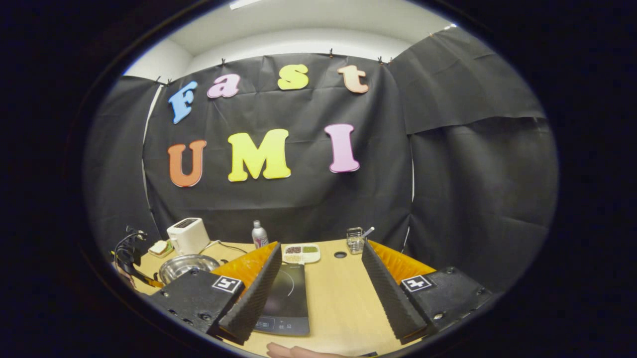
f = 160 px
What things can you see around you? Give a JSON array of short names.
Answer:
["colourful letters", "black curtain", "table", "bottle", "white appliance", "black cooktop", "metal bowl", "cables", "gripper fingers"]
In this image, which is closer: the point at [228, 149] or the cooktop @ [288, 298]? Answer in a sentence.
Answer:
Of the point at [228, 149] and the cooktop @ [288, 298], the one in front from the camera's view is the cooktop @ [288, 298].
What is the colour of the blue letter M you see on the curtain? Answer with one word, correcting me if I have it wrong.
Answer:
Yellow
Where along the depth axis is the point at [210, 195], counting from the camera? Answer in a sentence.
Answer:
In camera coordinates, the point at [210, 195] has a depth of 78.1 centimeters.
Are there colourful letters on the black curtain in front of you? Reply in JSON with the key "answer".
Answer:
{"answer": "yes"}
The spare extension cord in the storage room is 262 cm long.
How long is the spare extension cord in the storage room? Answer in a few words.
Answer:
262 cm
